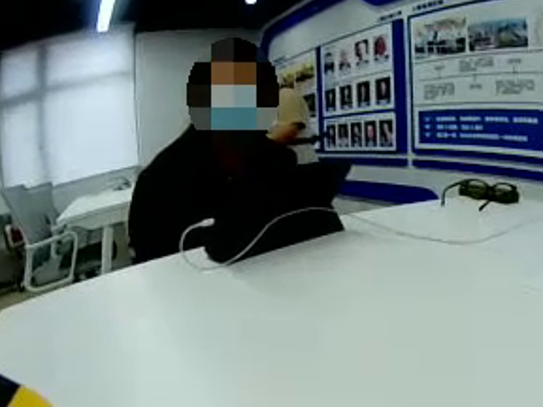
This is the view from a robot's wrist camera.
point x=406, y=108 depth	2806 mm
the white table at x=508, y=372 range from camera	211 mm
point x=197, y=330 distance from viewpoint	344 mm
further back: point x=468, y=155 or point x=432, y=343	Point x=468, y=155
distant one of point x=391, y=87, point x=379, y=332	Point x=391, y=87
viewer distance to point x=449, y=336	273 mm
